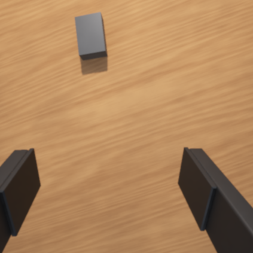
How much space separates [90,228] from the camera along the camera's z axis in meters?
0.21

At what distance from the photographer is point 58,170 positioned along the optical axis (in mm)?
216

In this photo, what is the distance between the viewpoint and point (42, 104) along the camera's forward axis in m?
0.22

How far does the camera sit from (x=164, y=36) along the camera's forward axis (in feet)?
0.70

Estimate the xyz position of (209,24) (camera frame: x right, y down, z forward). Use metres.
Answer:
(0.088, -0.109, 0.211)

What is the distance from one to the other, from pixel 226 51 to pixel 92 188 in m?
0.20

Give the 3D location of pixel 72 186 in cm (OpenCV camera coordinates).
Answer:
(-6.0, 6.7, 21.3)

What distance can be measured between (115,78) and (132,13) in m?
0.08

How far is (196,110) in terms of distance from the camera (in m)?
0.21

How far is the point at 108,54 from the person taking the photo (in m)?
0.22

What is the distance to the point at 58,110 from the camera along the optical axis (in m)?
0.22

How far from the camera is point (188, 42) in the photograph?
0.21m

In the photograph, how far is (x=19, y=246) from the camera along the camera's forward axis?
0.704ft

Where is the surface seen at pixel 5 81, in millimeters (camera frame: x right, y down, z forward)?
(-145, -53, 226)
